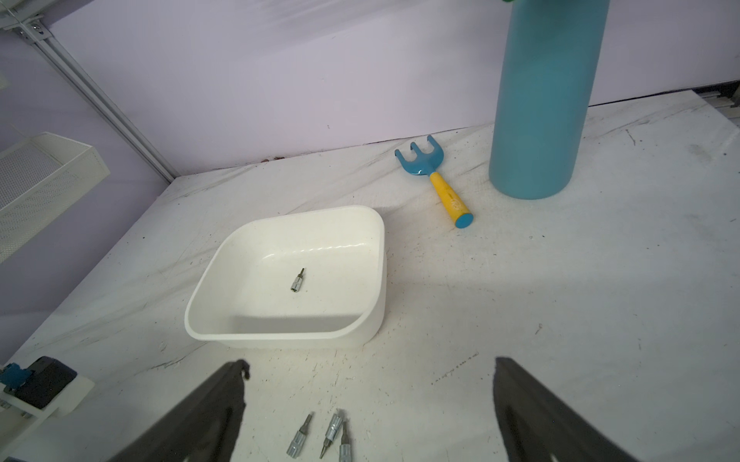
Looking at this image, which object is farther from the gripper's fingertips: the rake or the white box at x=288, y=339?

rake

Going by the photo, to move the white box at x=288, y=339 to where the blue vase is, would you go right or left?

right

Compared to the blue vase, is the white box at x=288, y=339 down or up on screen?

down

With a forward move of 100 millimetres, do the fingertips end up beyond where they'd be level with the blue vase?

no

